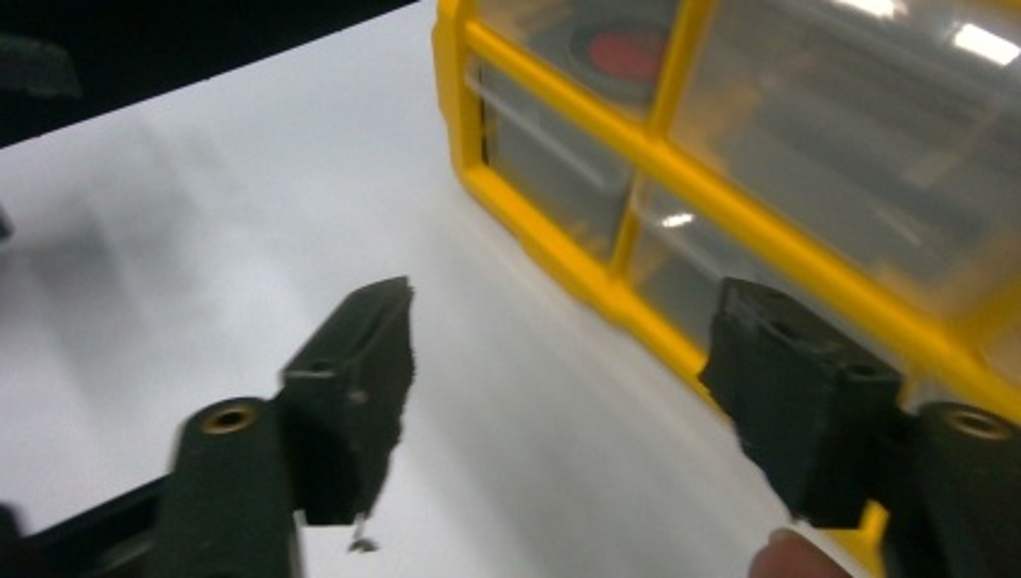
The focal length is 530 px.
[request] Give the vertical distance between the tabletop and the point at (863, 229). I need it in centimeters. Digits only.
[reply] 13.5
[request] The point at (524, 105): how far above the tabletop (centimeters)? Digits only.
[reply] 9.9
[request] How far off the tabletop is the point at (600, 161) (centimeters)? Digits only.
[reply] 10.0
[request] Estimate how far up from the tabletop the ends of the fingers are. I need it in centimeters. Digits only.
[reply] 16.1
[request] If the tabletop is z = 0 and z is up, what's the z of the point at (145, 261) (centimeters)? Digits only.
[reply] 0.0
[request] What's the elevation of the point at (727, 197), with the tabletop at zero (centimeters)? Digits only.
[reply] 11.9
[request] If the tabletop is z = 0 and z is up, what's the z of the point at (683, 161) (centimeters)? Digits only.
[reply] 12.0
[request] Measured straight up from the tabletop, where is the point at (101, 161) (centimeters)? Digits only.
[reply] 0.0
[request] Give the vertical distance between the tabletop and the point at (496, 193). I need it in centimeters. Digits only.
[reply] 2.4
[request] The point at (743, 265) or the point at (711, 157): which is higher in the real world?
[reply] point at (711, 157)
